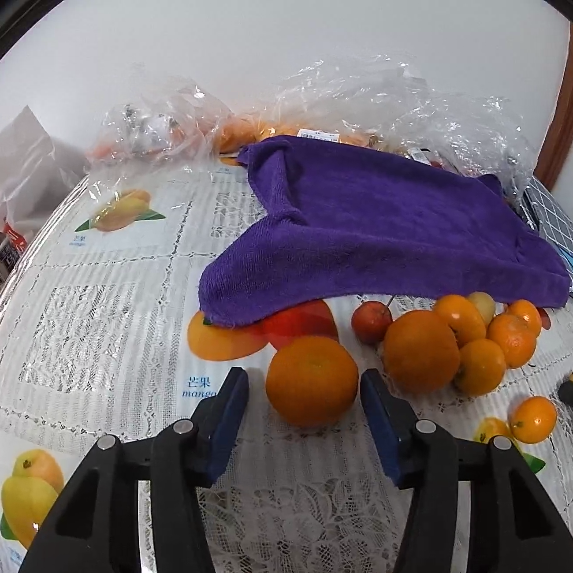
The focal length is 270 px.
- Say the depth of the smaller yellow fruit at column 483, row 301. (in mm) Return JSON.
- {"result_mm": 160}
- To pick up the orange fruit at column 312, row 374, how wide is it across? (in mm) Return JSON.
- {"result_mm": 38}
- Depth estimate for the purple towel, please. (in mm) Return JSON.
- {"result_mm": 229}
